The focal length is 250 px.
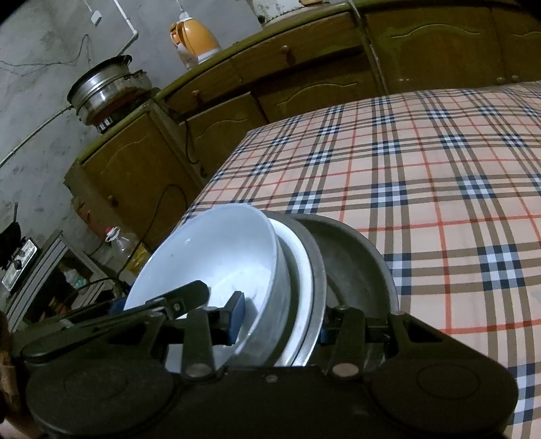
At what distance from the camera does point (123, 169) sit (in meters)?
0.855

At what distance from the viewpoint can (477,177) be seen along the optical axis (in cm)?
19.1

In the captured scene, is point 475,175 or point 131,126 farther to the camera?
point 131,126

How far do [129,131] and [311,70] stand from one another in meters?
0.687

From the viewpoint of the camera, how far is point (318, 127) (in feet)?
1.392

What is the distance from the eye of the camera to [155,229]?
103.7cm

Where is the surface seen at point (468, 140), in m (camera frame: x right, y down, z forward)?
(0.251, -0.123, 0.231)

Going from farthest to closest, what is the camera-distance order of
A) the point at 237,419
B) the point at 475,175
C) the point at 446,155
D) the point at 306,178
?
1. the point at 306,178
2. the point at 446,155
3. the point at 475,175
4. the point at 237,419

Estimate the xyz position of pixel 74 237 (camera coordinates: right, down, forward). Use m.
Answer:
(-1.405, 0.001, 1.389)

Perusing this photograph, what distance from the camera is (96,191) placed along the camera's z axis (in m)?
0.874

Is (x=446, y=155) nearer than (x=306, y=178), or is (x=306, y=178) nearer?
(x=446, y=155)

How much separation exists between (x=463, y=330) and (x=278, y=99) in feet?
2.370

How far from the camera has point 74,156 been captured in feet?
4.502

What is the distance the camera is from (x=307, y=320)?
0.100 metres

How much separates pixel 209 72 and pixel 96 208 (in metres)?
0.873

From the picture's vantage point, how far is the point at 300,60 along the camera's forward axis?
531 mm

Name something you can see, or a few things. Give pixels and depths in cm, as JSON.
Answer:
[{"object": "bowl", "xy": [210, 257], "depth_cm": 17.3}]

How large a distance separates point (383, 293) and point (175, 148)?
37.66 inches
